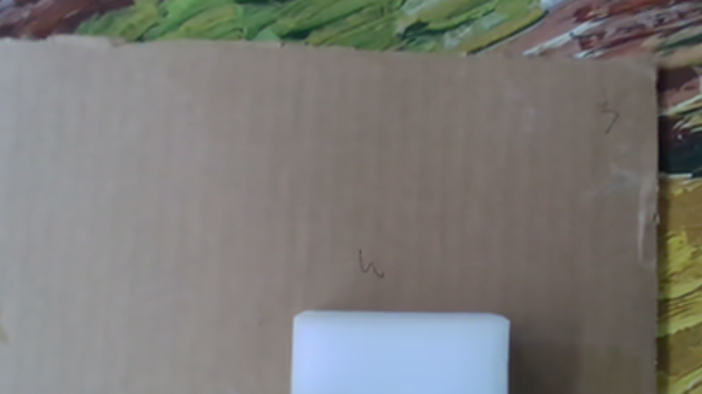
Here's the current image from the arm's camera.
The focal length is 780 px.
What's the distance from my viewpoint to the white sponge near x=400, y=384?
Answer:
The camera is 24.4 cm from the white sponge near x=400, y=384.
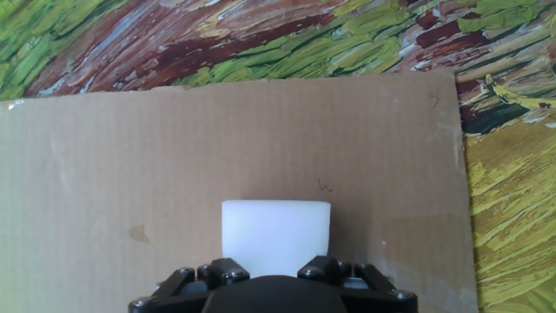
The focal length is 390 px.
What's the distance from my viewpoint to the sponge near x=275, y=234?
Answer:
The camera is 19.1 cm from the sponge near x=275, y=234.
